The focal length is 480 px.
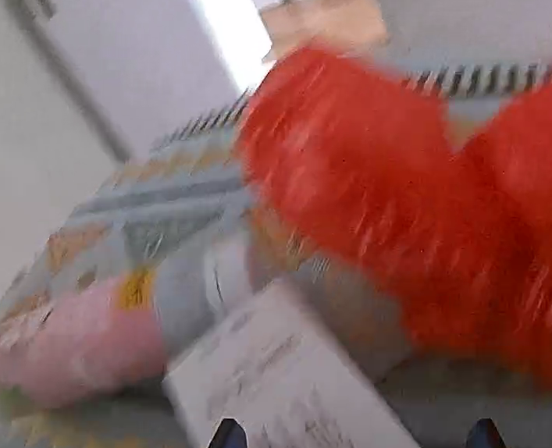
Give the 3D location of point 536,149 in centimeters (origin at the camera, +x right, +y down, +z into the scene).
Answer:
(5.9, -2.0, 9.9)

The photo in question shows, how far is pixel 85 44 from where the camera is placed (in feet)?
4.60

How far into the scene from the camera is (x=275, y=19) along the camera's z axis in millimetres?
2839

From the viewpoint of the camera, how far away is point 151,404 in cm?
20.0

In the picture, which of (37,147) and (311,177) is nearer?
(311,177)

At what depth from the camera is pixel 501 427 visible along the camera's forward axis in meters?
0.13

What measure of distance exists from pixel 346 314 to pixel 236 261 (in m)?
0.04

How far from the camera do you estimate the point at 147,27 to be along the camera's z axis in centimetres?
162.9

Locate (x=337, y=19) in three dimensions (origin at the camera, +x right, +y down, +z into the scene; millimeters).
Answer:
(290, -1135, 2466)

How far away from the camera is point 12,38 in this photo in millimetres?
1236

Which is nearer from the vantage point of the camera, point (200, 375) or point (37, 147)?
point (200, 375)

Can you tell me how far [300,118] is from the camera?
0.12m

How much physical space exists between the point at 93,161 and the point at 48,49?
1.371 feet

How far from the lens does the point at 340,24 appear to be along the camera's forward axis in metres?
2.40

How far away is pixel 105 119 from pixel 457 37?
122.2cm

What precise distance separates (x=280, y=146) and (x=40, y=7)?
1469 millimetres

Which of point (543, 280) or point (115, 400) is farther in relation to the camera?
point (115, 400)

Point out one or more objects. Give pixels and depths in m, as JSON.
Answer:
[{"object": "pink bottle", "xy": [73, 346], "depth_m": 0.191}]
